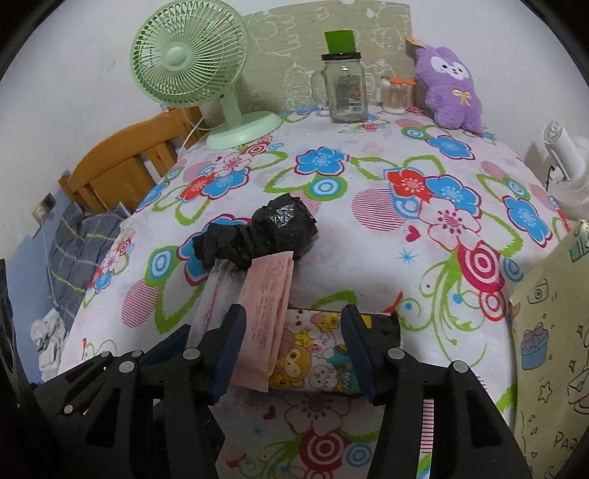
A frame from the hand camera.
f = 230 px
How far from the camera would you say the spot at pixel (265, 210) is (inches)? Maybe 7 inches.
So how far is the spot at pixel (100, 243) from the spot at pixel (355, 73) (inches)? roughly 36 inches
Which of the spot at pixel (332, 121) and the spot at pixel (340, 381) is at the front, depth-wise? The spot at pixel (340, 381) is closest.
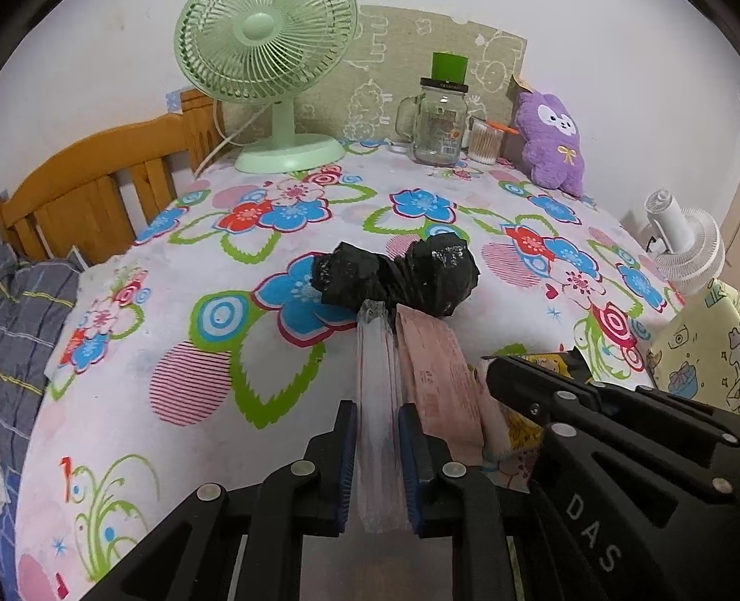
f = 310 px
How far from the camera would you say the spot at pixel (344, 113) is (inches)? Maybe 19 inches.
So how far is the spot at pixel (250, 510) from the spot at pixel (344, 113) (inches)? roughly 23 inches
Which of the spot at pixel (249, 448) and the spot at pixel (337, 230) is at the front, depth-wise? The spot at pixel (249, 448) is closest.
